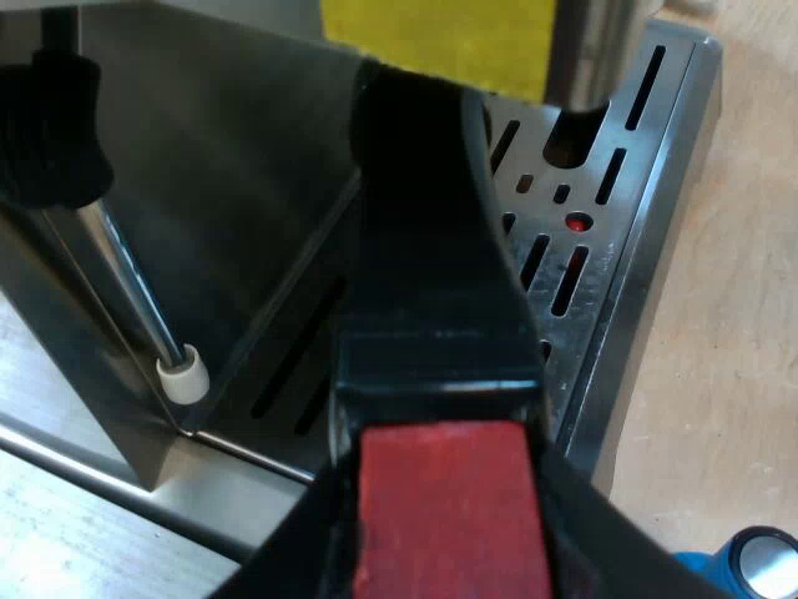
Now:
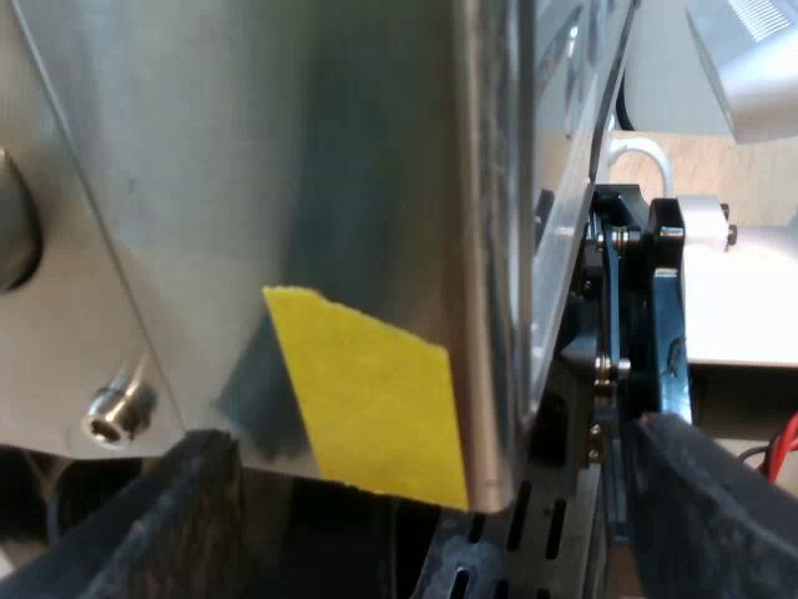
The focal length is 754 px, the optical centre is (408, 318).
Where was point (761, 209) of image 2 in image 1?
out of view
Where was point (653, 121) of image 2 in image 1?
out of view
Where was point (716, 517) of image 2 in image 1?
on the gripper
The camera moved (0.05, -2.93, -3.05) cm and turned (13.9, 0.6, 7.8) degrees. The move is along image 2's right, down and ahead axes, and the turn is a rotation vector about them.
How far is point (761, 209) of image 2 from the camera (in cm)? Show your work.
Match in image 1: out of view, so can't triangulate
Depth ≈ 56.4 cm
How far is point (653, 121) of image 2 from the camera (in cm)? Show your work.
Match in image 1: out of view, so can't triangulate
Depth ≈ 74.9 cm
